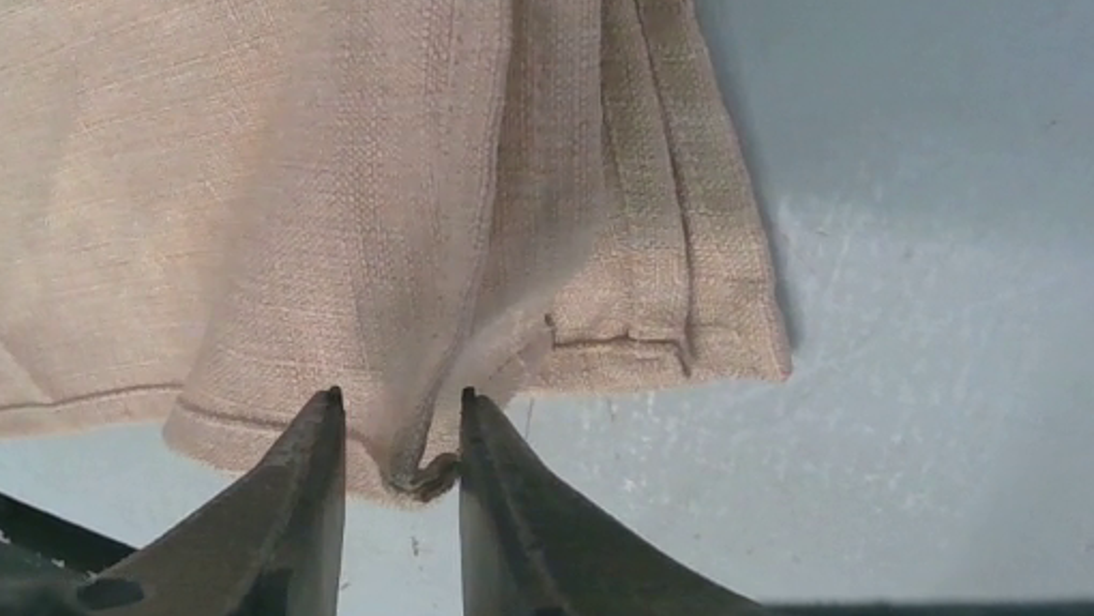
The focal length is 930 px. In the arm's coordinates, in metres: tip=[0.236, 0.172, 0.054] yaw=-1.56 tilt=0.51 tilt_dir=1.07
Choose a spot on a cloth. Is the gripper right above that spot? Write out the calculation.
Cloth: at (204, 76)
Where the gripper would land: (403, 404)
Gap right in the picture ≈ -0.064 m
Gap up in the picture ≈ 0.028 m
Picture right, in the arm's axes = (cos(yaw), sin(yaw)) = (cos(-1.56), sin(-1.56)) = (0.011, -1.000)
Picture up, in the arm's axes = (-sin(yaw), cos(yaw)) = (1.000, 0.011)
Move = gap right × picture right + gap up × picture up = -0.064 × (0.011, -1.000) + 0.028 × (1.000, 0.011) = (0.027, 0.064) m
Goal = tip + move = (0.236, 0.172) + (0.027, 0.064) = (0.263, 0.236) m
Distance to move = √(0.027² + 0.064²) = 0.069 m
Lined up (within 0.02 m)? 0.069 ≥ 0.02, so no
